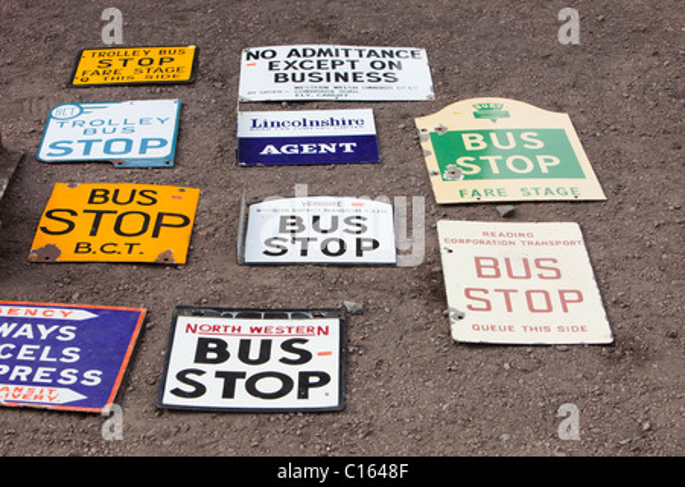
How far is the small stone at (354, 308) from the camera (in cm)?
381.2
